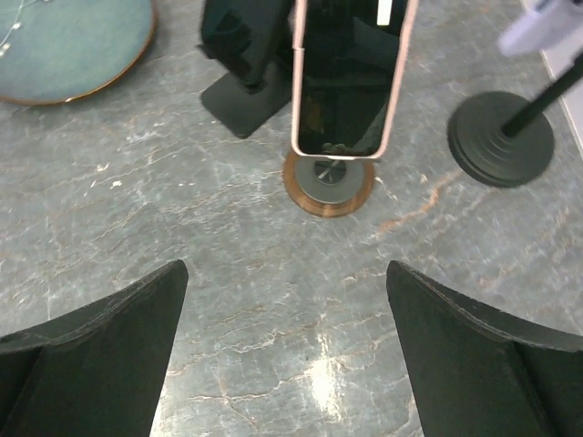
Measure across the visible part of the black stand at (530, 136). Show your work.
True size ≈ 9.0 cm
Edge pixels: (513, 94), (544, 170)
Size in pixels = √((544 - 513)² + (170 - 94)²) = 82 px
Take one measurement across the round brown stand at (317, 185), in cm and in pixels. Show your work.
True size ≈ 8.7 cm
Edge pixels: (284, 181), (370, 192)
Size in pixels = √((370 - 284)² + (192 - 181)²) = 87 px
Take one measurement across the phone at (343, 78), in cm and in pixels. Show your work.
True size ≈ 7.8 cm
Edge pixels: (293, 78), (401, 80)
Size in pixels = √((401 - 293)² + (80 - 78)²) = 108 px
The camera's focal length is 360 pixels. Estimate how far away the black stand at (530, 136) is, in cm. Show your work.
Distance = focal length × true size / size in pixels = 360 × 9.0 / 82 = 39.5 cm
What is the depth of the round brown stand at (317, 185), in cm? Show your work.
Distance = focal length × true size / size in pixels = 360 × 8.7 / 87 = 36.0 cm
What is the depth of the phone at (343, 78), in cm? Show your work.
Distance = focal length × true size / size in pixels = 360 × 7.8 / 108 = 26.0 cm
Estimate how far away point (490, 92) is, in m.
0.39
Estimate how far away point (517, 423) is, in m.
0.07
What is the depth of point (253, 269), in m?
0.34
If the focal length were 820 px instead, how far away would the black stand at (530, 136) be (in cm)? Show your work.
Distance = focal length × true size / size in pixels = 820 × 9.0 / 82 = 90.0 cm
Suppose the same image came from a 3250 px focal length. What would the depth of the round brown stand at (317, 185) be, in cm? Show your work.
Distance = focal length × true size / size in pixels = 3250 × 8.7 / 87 = 325.0 cm
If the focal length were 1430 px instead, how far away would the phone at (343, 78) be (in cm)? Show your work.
Distance = focal length × true size / size in pixels = 1430 × 7.8 / 108 = 103.3 cm
